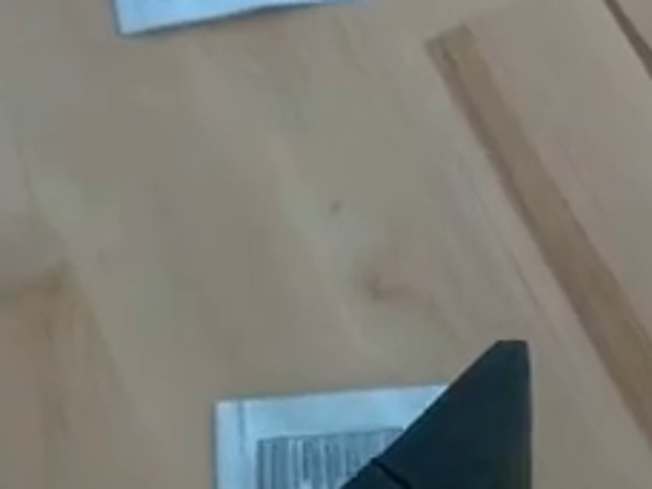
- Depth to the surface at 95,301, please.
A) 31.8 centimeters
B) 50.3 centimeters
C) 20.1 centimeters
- C
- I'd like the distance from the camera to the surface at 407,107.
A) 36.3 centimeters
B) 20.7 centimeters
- B
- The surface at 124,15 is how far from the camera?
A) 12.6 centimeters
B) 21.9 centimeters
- B
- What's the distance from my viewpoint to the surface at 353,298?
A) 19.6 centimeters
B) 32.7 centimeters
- A
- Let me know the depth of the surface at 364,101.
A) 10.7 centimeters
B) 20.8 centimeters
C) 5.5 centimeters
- B
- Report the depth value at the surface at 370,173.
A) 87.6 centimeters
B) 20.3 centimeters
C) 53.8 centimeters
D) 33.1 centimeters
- B
